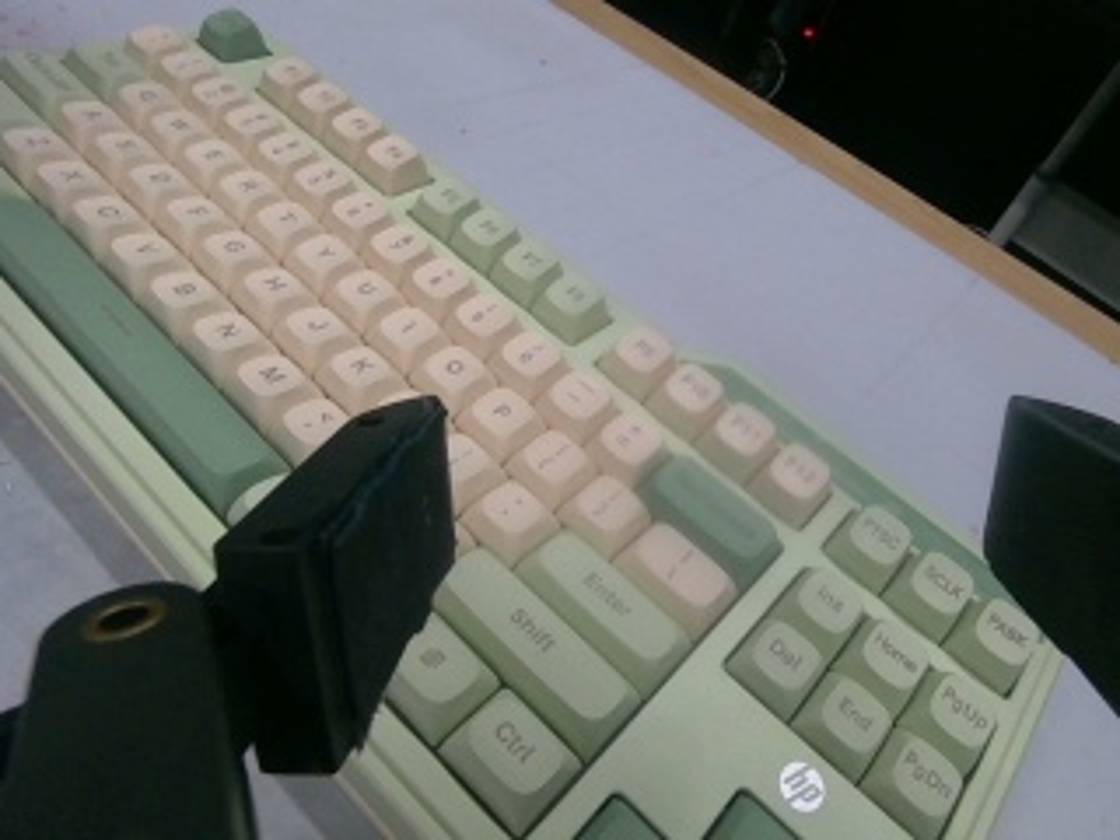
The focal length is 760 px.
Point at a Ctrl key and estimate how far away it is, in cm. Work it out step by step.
Location: (505, 754)
Opposite edges: (469, 721), (548, 800)
Size in the image = √((548 - 469)² + (800 - 721)²) = 112 px
True size ≈ 2.1 cm
Depth = focal length × true size / size in the image = 760 × 2.1 / 112 = 14.2 cm
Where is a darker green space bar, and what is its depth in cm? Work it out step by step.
Location: (194, 428)
Opposite edges: (94, 374), (150, 321)
Size in the image = √((150 - 94)² + (374 - 321)²) = 77 px
True size ≈ 1.7 cm
Depth = focal length × true size / size in the image = 760 × 1.7 / 77 = 16.8 cm
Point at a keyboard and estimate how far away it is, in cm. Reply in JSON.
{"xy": [726, 656], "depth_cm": 17.6}
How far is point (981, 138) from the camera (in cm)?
154.8
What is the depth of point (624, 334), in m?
0.24
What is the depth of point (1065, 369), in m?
0.37
